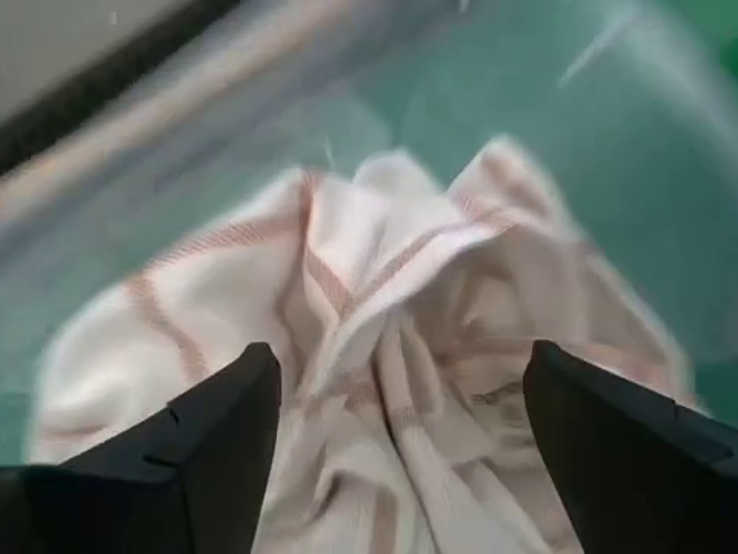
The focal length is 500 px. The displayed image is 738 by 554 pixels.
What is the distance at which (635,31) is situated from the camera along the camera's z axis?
0.268 m

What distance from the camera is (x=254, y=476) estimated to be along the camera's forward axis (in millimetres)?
84

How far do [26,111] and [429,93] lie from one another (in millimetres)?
211

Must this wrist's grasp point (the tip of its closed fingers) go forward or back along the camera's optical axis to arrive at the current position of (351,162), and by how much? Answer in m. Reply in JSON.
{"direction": "forward", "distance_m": 0.148}

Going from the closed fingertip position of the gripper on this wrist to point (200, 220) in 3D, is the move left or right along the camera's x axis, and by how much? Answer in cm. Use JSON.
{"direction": "left", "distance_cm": 9.3}

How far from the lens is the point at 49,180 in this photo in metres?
0.250

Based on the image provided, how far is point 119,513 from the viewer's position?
0.148 ft

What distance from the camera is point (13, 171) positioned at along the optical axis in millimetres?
250

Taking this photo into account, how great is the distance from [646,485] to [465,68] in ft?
0.787

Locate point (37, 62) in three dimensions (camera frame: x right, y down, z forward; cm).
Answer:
(-17.5, -11.3, 25.6)

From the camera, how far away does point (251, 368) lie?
89mm

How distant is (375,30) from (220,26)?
8.3 cm

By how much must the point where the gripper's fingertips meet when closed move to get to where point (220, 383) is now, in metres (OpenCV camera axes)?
(-0.032, -0.002, -0.028)

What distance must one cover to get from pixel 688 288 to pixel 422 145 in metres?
0.155

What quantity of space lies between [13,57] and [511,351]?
0.291 meters

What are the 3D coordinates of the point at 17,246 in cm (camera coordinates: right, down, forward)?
(-17.8, -1.5, 24.6)

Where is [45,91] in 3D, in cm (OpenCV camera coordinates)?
(-17.0, -9.7, 25.5)

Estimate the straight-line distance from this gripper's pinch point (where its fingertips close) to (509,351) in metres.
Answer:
0.110

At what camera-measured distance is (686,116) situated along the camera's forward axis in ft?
0.872

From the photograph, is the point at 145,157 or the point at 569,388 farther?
the point at 145,157

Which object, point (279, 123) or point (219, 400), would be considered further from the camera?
point (279, 123)

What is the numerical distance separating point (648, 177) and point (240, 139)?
21.2cm

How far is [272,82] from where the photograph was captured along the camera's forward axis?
260mm

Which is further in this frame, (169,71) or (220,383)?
(169,71)

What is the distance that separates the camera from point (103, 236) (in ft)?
0.813
